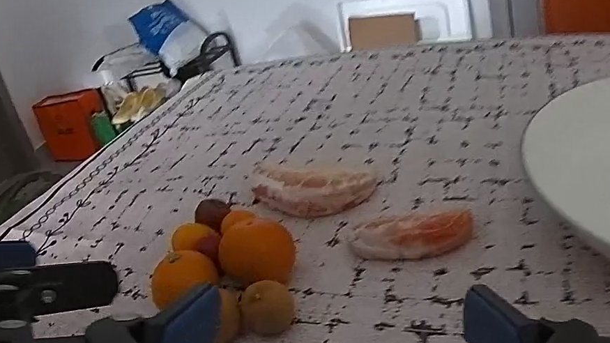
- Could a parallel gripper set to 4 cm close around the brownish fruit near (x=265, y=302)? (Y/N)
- Y
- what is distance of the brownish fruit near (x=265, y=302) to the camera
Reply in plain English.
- The camera sees the brownish fruit near (x=265, y=302) at a depth of 24 cm.
